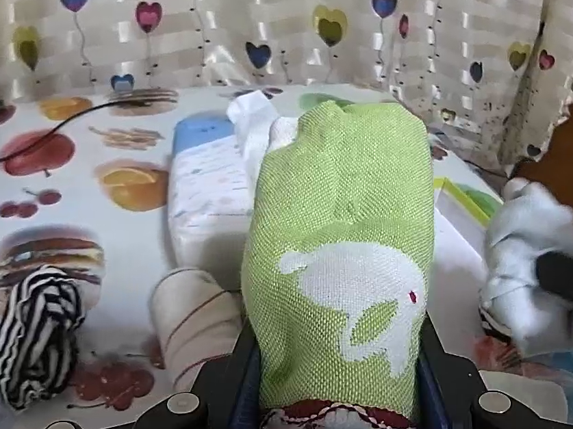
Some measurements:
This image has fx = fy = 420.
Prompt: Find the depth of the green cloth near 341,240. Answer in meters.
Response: 0.106 meters

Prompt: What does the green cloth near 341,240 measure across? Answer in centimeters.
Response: 4.9 centimeters

